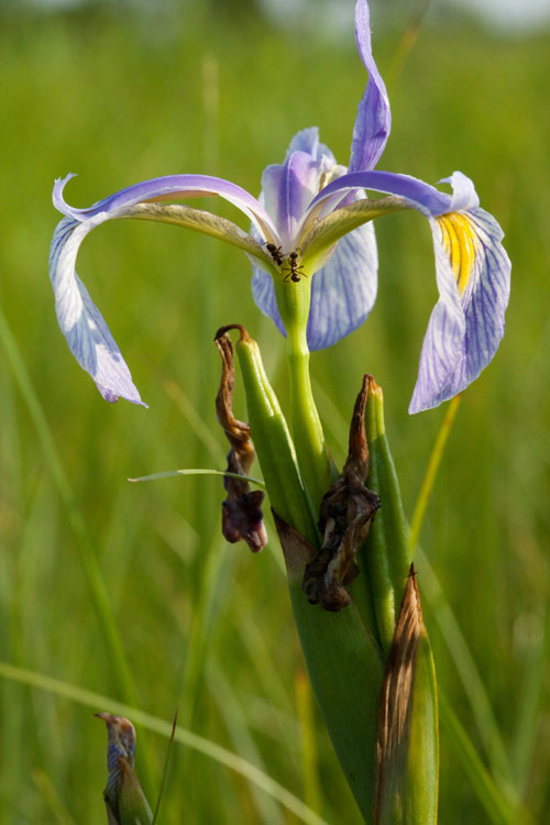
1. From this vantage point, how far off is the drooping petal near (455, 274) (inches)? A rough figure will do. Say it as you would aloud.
nine inches
